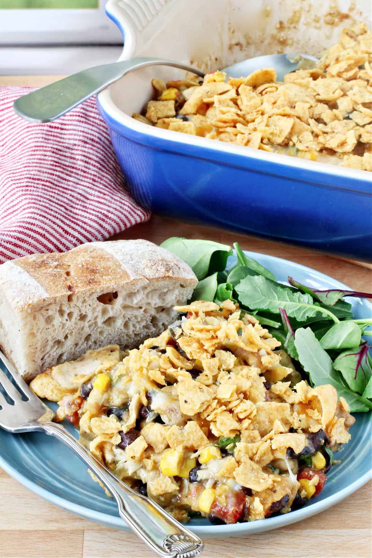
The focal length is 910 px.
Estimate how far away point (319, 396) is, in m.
0.500
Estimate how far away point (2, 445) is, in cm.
50.2
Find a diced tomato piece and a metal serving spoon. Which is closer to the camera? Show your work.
Diced tomato piece: at (230, 507), depth ≈ 46.0 cm
Metal serving spoon: at (109, 74), depth ≈ 66.3 cm
Compare the depths: 46.0 < 66.3
Closer: diced tomato piece
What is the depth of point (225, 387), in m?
0.497
